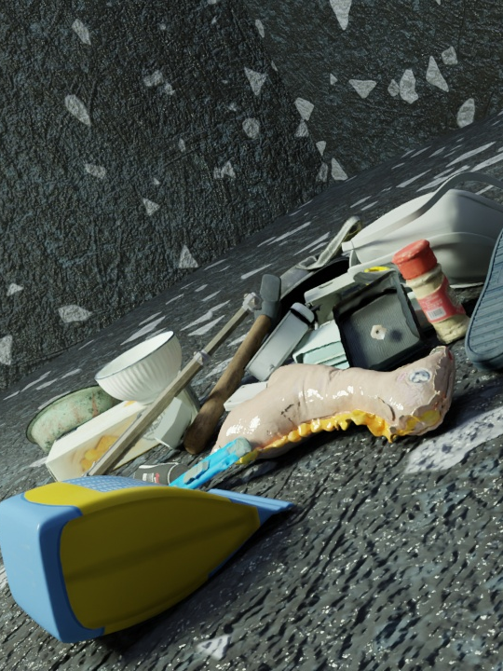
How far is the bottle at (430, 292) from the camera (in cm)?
88.8
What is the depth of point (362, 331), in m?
0.966
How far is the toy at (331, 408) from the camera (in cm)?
78.3
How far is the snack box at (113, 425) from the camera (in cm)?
116.0
